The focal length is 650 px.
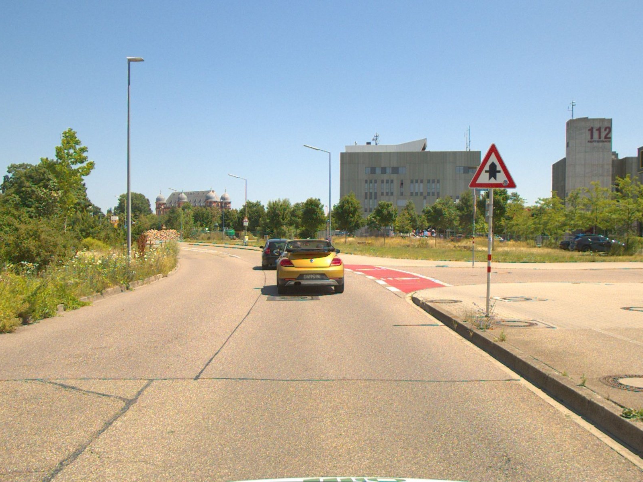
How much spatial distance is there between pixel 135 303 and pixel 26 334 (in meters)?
4.85

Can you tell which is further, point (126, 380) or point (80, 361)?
point (80, 361)

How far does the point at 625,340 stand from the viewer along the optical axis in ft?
27.8

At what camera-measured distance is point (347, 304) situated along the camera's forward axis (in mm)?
14283

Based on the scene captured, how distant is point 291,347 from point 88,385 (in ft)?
9.97

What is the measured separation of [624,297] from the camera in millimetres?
14213

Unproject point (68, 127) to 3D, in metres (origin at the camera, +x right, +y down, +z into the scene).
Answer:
(-10.22, -4.35, 26.21)

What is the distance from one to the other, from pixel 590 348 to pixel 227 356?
175 inches

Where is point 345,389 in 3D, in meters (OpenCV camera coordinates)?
(0.24, 1.43, 6.52)

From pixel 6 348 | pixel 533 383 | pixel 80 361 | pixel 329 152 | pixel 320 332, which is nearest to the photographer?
pixel 533 383

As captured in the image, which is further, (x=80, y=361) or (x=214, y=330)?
(x=214, y=330)

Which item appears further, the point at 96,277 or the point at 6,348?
the point at 96,277

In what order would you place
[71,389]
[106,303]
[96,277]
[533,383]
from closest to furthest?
[71,389] → [533,383] → [106,303] → [96,277]

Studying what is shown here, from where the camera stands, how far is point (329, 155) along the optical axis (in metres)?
56.8

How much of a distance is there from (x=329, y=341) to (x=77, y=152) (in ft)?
67.6

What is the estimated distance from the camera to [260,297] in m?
15.9

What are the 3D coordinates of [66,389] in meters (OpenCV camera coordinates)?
(-2.50, 1.39, 6.36)

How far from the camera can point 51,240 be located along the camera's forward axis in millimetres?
20528

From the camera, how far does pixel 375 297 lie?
1559cm

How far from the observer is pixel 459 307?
12339 mm

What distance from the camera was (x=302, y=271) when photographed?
16.4 meters

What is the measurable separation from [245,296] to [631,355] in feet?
34.7

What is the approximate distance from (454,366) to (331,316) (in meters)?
4.90
